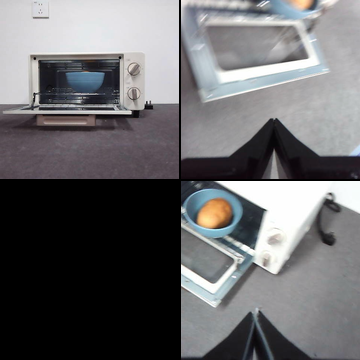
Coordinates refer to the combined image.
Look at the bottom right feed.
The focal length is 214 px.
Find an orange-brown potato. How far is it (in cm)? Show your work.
Position in the image: (215, 213)
Endpoints: (196, 217), (232, 210)
Size in pixels = √((232 − 196)² + (217 − 210)²) = 37 px
Real size ≈ 7.7 cm
Distance from the camera = focal length × real size / size in pixels = 214 × 7.7 / 37 = 44.5 cm
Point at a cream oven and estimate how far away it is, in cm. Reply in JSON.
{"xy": [277, 197], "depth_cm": 40.5}
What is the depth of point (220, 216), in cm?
44.8
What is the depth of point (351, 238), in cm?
68.0
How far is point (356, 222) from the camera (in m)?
0.72
